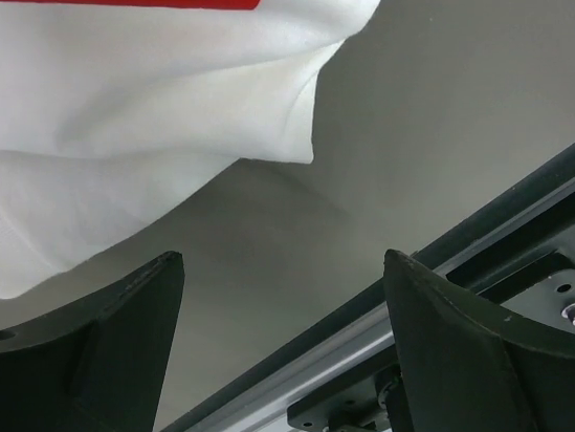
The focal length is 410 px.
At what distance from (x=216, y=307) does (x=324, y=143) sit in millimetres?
104

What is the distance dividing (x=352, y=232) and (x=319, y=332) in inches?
3.59

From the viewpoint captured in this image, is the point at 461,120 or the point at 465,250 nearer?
the point at 461,120

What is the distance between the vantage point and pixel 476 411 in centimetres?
7.8

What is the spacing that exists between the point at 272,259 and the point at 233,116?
8.1 centimetres

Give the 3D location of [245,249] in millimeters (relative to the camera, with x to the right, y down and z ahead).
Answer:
(-18, 14, 177)

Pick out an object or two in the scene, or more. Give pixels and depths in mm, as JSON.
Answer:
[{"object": "metal rail", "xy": [358, 324], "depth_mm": 235}]

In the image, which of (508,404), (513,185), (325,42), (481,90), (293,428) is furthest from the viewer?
(293,428)

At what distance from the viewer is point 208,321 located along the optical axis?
0.691ft

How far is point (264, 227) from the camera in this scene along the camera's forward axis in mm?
169

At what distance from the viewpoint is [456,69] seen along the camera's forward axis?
5.07 inches

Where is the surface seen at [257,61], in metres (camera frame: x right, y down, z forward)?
(-0.009, -0.043, 0.113)

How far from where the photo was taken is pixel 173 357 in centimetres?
23.1

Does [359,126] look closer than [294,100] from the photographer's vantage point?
No

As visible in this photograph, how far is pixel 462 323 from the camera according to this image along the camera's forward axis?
0.084 m

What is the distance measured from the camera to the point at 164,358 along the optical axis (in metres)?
0.127

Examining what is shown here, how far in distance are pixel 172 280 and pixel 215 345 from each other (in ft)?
0.343

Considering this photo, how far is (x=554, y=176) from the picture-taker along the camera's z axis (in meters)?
0.174
